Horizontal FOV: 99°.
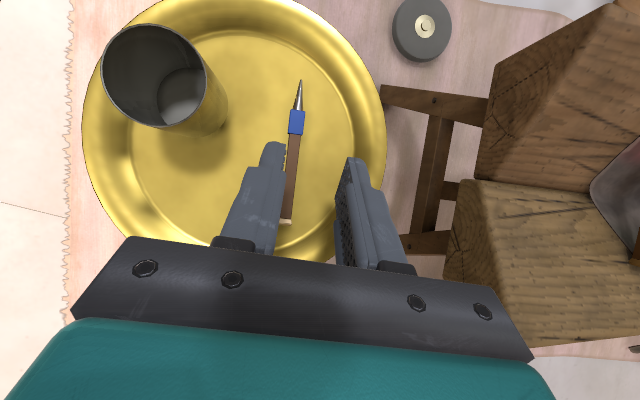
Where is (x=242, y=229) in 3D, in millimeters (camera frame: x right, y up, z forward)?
(-24, -9, 85)

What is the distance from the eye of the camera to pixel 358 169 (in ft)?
0.45

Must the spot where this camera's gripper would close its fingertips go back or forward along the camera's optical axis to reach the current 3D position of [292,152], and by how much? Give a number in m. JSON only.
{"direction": "forward", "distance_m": 0.061}

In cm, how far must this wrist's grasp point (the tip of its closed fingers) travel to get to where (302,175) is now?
7.8

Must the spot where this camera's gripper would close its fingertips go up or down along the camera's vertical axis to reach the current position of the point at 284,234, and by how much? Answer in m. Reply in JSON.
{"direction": "down", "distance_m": 0.045}

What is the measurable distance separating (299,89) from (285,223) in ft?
0.34

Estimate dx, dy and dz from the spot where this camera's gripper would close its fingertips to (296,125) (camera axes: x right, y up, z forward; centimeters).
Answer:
(-1.4, 4.2, 5.7)

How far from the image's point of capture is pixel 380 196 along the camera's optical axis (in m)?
0.12

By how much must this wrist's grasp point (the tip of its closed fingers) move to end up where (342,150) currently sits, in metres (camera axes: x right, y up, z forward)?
(0.024, 0.026, 0.079)

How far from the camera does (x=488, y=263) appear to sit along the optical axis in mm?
235

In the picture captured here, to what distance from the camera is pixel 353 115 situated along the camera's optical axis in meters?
0.23

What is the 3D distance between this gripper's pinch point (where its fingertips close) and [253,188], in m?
0.05

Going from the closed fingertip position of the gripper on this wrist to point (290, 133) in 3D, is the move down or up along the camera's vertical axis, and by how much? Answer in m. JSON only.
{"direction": "up", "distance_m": 0.036}

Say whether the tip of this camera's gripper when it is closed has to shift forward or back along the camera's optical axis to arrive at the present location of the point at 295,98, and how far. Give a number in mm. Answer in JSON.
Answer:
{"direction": "forward", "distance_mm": 59}

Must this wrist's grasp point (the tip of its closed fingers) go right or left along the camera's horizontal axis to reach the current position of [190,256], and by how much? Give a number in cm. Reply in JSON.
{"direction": "left", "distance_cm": 2.5}

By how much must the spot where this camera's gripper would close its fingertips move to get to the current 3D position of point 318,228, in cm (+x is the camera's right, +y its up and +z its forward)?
(0.3, -4.0, 8.4)

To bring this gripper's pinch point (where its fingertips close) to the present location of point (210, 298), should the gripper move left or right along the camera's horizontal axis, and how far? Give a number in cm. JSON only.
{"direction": "left", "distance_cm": 1.8}

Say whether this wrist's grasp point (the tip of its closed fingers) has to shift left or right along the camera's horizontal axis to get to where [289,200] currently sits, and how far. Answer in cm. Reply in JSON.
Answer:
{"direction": "left", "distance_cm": 2.0}
